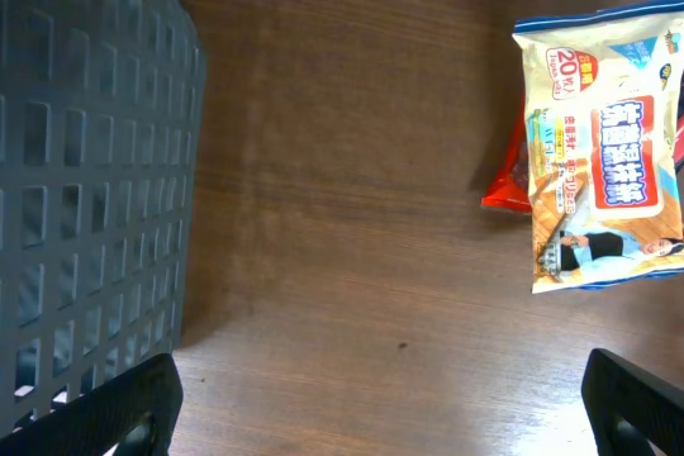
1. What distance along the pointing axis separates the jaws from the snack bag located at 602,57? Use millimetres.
253 millimetres forward.
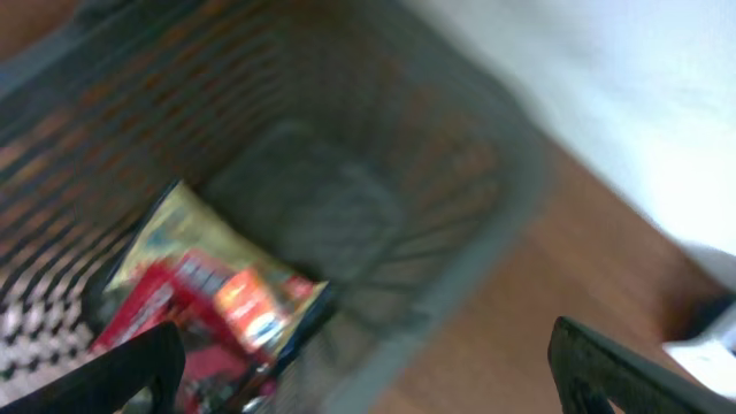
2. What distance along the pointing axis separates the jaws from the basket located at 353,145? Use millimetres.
378 millimetres forward.
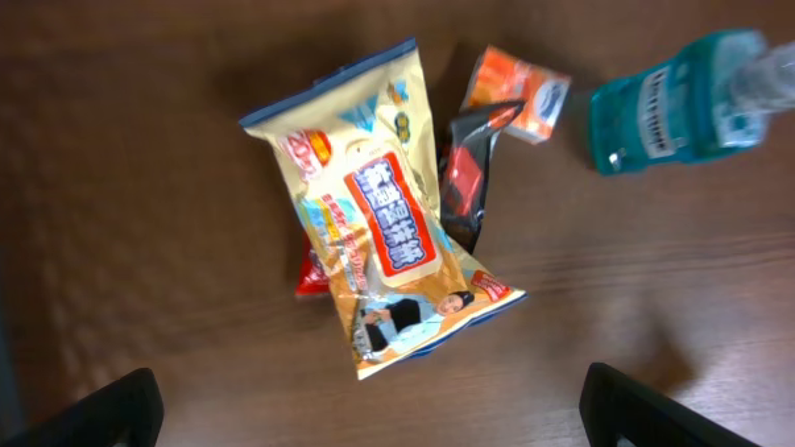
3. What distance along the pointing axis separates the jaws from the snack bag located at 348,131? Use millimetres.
227 millimetres forward.
